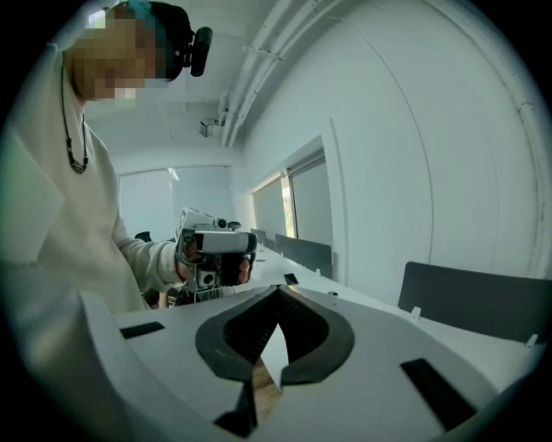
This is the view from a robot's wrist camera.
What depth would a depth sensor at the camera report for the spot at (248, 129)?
About 7.2 feet

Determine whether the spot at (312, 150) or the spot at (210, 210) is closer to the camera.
The spot at (312, 150)

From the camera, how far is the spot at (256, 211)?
About 8.6 feet

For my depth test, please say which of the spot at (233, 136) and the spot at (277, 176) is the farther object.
The spot at (233, 136)

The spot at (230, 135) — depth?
About 7.1 feet

